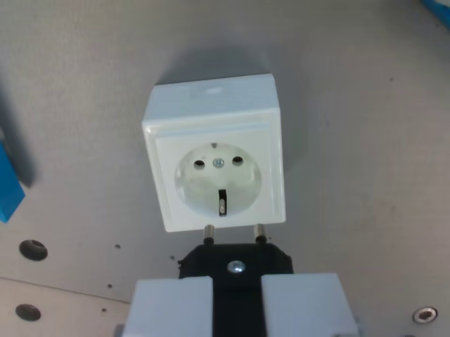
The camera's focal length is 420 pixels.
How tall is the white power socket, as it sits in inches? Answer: The white power socket stands 2.0 inches high.
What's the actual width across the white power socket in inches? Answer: To grasp the white power socket, the gripper must open about 2.3 inches.
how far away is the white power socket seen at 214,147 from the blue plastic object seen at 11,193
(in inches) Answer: A string stretched from the blue plastic object seen at 11,193 to the white power socket seen at 214,147 would measure 4.8 inches.
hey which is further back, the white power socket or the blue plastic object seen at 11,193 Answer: Of the two, the white power socket and the blue plastic object seen at 11,193, the farther is the blue plastic object.
